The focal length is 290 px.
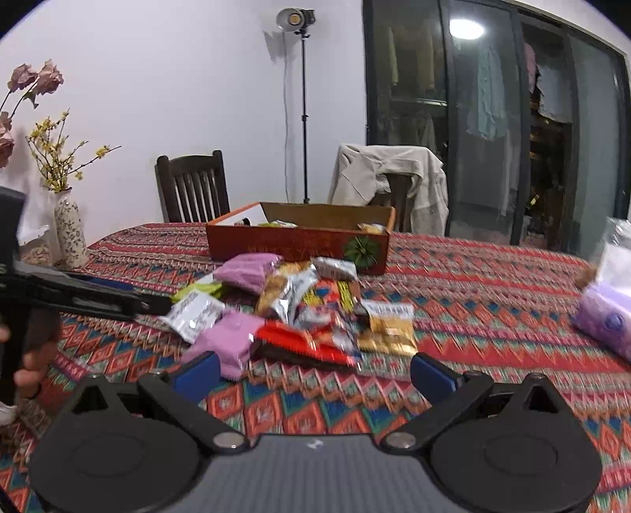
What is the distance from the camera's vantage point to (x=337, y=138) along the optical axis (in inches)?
68.79

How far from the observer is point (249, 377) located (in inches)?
10.01

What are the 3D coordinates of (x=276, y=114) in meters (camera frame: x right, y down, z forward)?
(-0.250, -1.070, 1.608)

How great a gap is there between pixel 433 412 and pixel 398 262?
18.01 inches

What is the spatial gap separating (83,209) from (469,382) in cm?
94.4

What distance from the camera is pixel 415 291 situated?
40.6cm

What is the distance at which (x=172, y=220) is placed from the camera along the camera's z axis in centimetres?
97.0

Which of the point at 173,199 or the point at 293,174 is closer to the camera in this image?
the point at 173,199

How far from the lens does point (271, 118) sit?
1.577 metres

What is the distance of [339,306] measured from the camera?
316 mm

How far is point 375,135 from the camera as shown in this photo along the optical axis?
1.806 m

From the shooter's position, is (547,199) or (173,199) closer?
(173,199)

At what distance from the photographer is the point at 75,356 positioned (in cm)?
25.8

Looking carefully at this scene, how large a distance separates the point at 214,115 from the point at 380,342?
1.288 meters

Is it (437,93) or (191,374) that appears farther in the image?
(437,93)

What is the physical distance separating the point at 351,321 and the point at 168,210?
3.048 feet

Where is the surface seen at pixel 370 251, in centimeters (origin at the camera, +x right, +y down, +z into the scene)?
(8.2, -5.0, 44.0)

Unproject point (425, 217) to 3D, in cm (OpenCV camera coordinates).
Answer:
(48.4, -30.0, 121.2)

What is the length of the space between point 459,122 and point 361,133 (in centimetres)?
70.1

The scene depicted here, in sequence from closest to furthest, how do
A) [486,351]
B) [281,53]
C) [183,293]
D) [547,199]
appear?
[486,351] < [183,293] < [281,53] < [547,199]

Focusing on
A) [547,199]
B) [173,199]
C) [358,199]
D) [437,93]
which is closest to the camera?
[173,199]

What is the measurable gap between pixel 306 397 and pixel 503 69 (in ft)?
7.770

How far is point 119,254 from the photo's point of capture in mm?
593
